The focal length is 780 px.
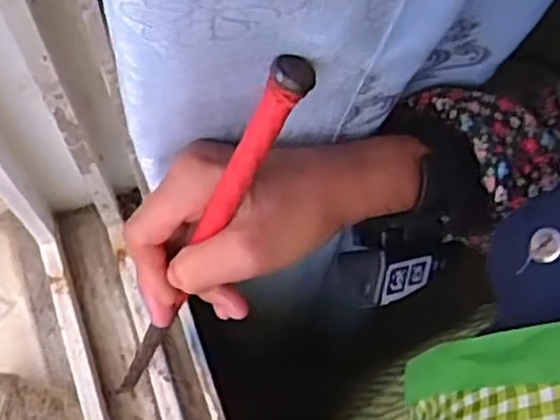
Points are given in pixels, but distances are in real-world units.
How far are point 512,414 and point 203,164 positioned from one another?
0.539 feet

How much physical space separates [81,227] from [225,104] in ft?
0.665

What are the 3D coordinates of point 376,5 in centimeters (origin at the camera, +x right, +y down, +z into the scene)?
(3.3, -7.0, 27.1)

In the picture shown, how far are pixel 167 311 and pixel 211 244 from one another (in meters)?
0.057

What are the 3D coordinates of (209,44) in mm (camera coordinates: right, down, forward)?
(-25, -59, 276)

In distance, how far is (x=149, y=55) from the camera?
280 mm

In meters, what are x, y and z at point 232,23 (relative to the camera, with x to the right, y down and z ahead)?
(-0.016, -0.063, 0.264)

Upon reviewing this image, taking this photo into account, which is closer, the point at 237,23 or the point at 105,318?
the point at 237,23

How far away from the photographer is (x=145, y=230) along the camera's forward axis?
362 mm

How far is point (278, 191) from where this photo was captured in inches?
14.02

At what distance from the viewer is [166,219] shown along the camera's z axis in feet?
1.183

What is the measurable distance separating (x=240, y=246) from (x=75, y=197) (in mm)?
190

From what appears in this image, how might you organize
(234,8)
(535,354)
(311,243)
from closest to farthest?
1. (234,8)
2. (535,354)
3. (311,243)

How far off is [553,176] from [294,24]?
0.189 m

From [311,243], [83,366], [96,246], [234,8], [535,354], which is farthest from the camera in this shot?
[96,246]

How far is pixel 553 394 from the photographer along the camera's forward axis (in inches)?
11.22

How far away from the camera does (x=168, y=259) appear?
379 mm

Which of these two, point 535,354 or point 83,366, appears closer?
point 535,354

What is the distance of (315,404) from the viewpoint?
1.360 metres

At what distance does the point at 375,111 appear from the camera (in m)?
0.377

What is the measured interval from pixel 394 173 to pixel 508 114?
0.071 m

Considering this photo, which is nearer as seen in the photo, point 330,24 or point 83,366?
point 330,24

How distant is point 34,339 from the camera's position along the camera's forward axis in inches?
19.43
